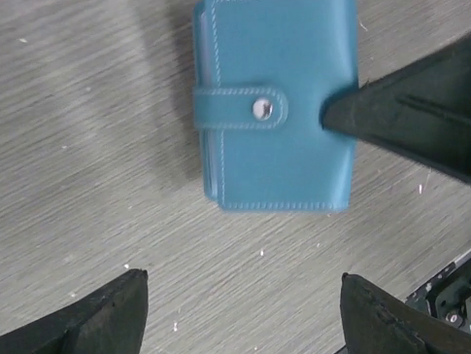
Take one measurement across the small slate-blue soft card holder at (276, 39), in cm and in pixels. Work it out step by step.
Physical size: about 6.5 cm
Opposite edges: (193, 101), (327, 101)
Apparent size = 327 - 193 = 134 px
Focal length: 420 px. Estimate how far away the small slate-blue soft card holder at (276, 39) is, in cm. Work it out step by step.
Depth = focal length * physical size / apparent size = 420 * 6.5 / 134 = 20.4 cm
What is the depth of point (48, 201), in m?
0.225
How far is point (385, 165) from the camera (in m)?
0.333
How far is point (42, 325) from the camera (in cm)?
9.3
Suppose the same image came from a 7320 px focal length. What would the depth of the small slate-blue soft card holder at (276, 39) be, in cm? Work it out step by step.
Depth = focal length * physical size / apparent size = 7320 * 6.5 / 134 = 355.1 cm
